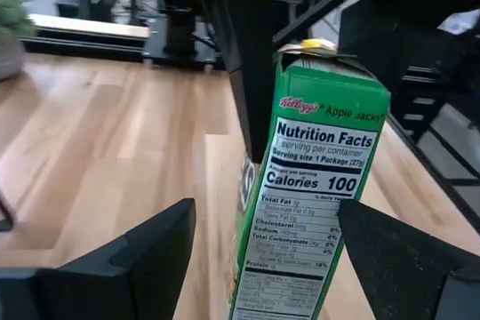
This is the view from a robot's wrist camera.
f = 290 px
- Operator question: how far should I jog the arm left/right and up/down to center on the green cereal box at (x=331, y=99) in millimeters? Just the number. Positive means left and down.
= -18, -43
